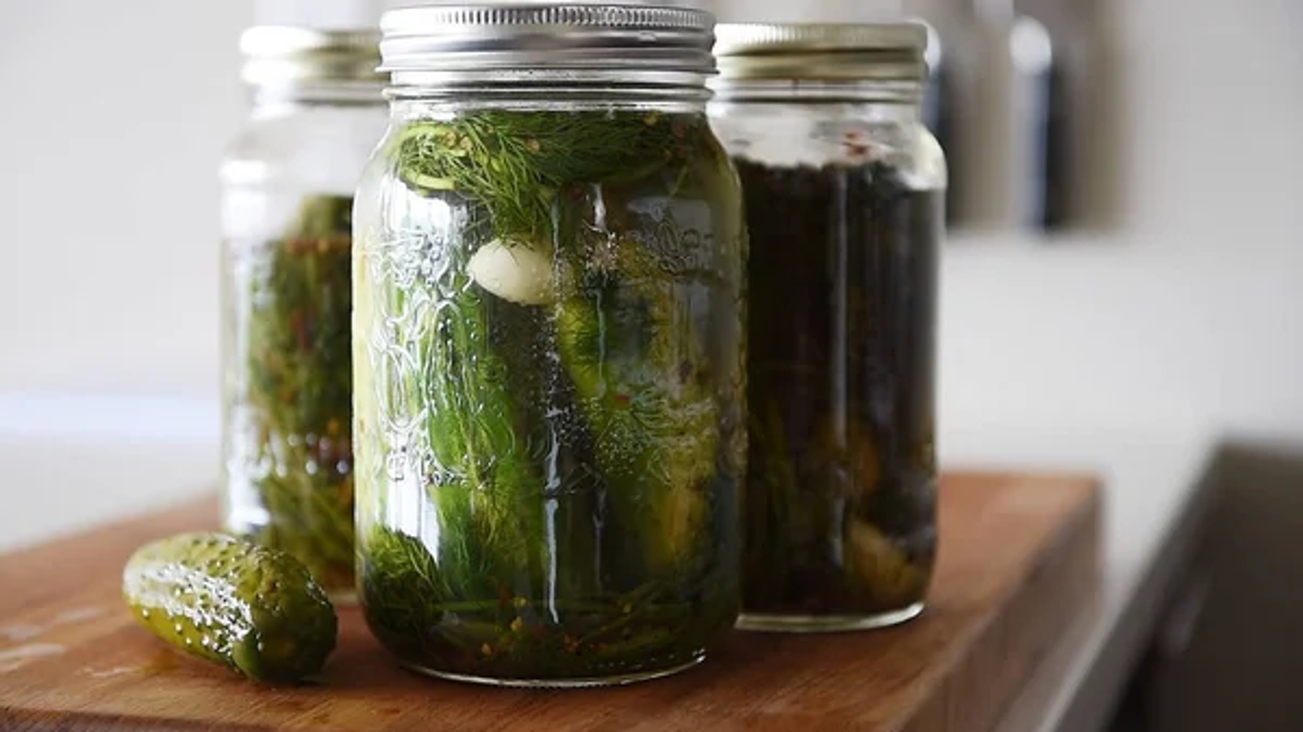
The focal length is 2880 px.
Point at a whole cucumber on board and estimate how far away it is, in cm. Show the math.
Location: (233, 604)
Edge pixels: (127, 565), (333, 644)
Size in the image = √((333 - 127)² + (644 - 565)²) = 221 px
Actual size ≈ 5.9 cm
Distance = focal length × actual size / size in the image = 2880 × 5.9 / 221 = 76.9 cm
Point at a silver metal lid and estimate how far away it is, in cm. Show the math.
Location: (821, 51)
Edge pixels: (715, 53), (926, 48)
Size in the image = √((926 - 715)² + (53 - 48)²) = 211 px
Actual size ≈ 6.1 cm
Distance = focal length × actual size / size in the image = 2880 × 6.1 / 211 = 83.3 cm
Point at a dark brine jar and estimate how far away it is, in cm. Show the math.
Location: (835, 320)
Edge pixels: (830, 29), (843, 628)
Size in the image = √((843 - 830)² + (628 - 29)²) = 599 px
Actual size ≈ 17.4 cm
Distance = focal length × actual size / size in the image = 2880 × 17.4 / 599 = 83.7 cm
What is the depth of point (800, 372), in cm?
83.6
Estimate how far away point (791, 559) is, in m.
0.840
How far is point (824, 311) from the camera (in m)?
0.835
